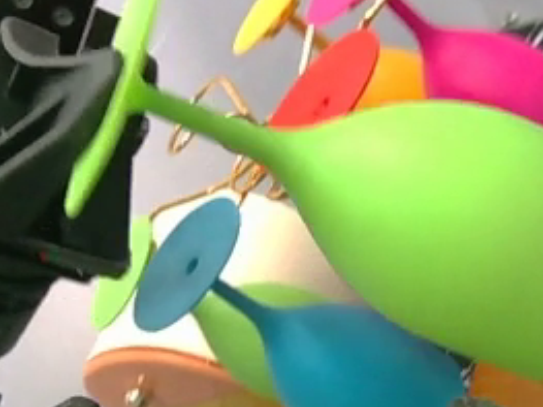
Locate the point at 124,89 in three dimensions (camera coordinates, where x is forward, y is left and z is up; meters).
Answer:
(0.236, 0.041, 0.031)

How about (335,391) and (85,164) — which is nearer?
(85,164)

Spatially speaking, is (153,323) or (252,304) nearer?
(153,323)

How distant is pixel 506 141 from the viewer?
242 millimetres

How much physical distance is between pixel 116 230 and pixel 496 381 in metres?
0.43

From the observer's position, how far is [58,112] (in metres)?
0.27

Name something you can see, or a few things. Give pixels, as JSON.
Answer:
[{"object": "green glass", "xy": [480, 222]}]

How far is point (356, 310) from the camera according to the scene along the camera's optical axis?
416mm

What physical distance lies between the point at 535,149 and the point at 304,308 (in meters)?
0.19

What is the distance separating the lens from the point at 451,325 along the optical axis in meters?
0.25

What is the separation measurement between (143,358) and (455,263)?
17.53 inches

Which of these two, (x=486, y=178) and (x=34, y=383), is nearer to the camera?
(x=486, y=178)

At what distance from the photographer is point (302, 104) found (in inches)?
14.72

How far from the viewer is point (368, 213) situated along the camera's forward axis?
0.784 ft

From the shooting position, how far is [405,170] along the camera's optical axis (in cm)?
23.7

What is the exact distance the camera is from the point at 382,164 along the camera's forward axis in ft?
0.78

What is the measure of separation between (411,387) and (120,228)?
7.29 inches

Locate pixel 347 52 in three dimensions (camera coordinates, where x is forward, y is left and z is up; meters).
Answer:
(0.361, -0.033, 0.064)
